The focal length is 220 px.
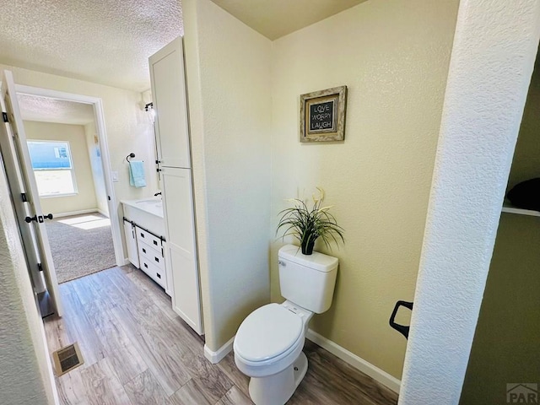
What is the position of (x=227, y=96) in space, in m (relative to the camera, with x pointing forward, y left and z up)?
(1.38, 0.27, 0.66)

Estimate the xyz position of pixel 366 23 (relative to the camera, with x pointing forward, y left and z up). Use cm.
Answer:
(122, -53, 98)

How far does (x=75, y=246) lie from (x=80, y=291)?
61.8 inches

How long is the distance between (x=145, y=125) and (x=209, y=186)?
234 centimetres

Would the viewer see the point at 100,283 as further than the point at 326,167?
Yes

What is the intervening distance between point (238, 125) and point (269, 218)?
78 cm

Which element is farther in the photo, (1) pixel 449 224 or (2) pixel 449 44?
(2) pixel 449 44

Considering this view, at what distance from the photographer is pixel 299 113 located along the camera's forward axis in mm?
1556

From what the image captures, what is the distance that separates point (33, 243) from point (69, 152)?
424 centimetres

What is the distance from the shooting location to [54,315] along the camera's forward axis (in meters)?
2.06

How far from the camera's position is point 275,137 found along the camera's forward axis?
5.66ft

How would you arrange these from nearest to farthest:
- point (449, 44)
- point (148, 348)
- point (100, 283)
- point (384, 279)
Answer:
point (449, 44), point (384, 279), point (148, 348), point (100, 283)

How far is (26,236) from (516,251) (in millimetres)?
3538

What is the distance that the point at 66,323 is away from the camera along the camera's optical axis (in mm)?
1957

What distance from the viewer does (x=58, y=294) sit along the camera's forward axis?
6.60ft

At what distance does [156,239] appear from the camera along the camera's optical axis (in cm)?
223

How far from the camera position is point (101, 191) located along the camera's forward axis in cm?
551

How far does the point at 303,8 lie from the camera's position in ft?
4.15

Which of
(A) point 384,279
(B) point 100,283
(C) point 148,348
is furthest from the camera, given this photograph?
(B) point 100,283

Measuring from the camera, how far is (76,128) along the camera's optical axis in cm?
531

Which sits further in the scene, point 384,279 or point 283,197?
point 283,197

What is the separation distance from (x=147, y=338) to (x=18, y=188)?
5.65ft

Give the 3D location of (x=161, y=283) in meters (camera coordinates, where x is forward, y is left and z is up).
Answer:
(2.37, 1.16, -0.86)
